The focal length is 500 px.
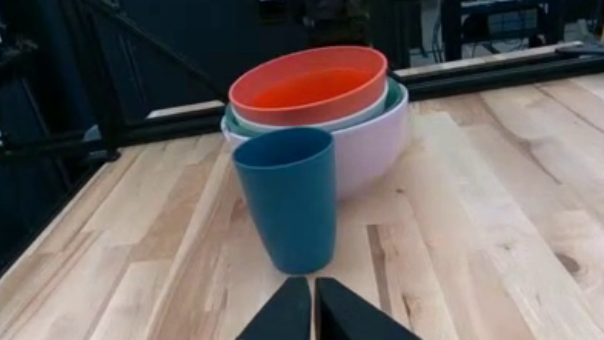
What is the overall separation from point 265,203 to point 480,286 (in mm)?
164

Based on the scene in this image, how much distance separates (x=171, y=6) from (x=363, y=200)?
1.230 meters

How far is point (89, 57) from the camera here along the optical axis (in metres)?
0.718

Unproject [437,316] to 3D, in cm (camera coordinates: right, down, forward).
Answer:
(9.0, 9.9, 33.6)

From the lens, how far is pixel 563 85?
709 mm

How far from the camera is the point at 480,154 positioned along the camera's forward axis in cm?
55.4

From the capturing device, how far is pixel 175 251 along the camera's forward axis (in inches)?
18.23

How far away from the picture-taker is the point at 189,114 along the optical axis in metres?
0.818

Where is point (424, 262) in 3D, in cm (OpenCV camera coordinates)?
(9.5, 7.2, 39.2)

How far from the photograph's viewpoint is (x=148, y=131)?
2.587 feet

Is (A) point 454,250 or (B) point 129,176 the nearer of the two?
(A) point 454,250

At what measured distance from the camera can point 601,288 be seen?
1.110 ft

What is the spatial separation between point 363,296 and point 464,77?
489 mm

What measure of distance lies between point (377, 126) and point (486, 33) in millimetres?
2526

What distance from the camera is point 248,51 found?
1542 mm

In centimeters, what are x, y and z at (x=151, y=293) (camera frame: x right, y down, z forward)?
(-12.8, 10.4, 40.7)

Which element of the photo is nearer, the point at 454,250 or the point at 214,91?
the point at 454,250

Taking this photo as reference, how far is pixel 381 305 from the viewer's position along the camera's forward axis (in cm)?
35.3

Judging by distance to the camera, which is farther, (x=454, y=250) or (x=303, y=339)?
(x=454, y=250)

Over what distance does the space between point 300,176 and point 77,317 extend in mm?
222

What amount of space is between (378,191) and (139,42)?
0.424 metres

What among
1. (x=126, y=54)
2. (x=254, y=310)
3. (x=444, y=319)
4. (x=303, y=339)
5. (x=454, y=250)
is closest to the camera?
(x=303, y=339)

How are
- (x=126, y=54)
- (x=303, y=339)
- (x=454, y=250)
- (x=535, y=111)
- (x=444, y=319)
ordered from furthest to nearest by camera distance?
(x=126, y=54) > (x=535, y=111) > (x=454, y=250) > (x=444, y=319) > (x=303, y=339)
